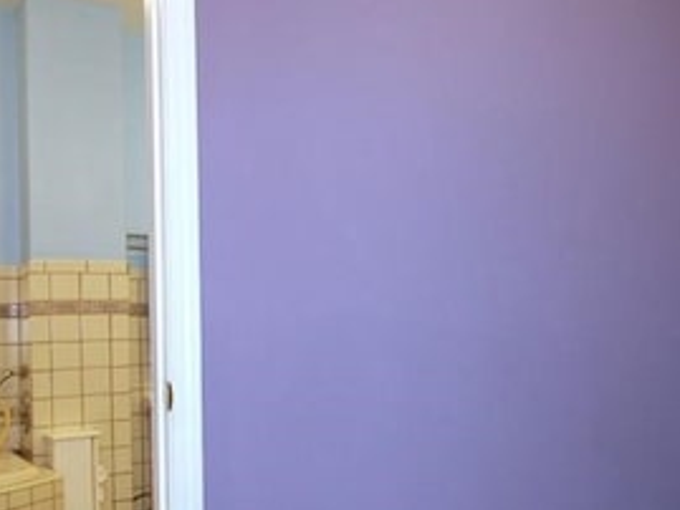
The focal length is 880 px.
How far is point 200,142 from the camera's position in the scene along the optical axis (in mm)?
1832

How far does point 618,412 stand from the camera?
2254 mm

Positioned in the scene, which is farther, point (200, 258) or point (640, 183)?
point (640, 183)

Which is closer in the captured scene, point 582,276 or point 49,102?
point 582,276

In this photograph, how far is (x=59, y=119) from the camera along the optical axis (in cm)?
407

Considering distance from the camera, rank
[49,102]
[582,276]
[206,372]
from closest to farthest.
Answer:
[206,372] → [582,276] → [49,102]

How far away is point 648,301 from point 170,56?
1372 millimetres

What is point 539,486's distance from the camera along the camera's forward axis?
2124 mm

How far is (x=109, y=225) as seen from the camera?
4114 mm

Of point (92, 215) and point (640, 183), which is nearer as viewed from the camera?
point (640, 183)

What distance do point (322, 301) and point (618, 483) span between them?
0.98 m

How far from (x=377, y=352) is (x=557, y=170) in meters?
0.70

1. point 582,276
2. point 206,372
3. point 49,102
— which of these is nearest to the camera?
point 206,372

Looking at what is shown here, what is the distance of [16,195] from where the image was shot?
420cm

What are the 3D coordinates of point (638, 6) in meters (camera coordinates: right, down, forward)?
(0.83, -0.69, 2.40)

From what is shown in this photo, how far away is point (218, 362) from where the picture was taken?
1805mm

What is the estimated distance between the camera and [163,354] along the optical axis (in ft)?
5.85

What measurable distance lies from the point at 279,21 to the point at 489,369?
91 cm

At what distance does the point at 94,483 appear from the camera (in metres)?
3.75

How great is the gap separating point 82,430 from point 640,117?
8.51 ft

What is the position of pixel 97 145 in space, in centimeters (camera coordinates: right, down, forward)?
(-102, -46, 413)

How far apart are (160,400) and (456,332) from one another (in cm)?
68

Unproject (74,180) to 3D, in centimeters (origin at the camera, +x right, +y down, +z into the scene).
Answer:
(-110, -30, 407)
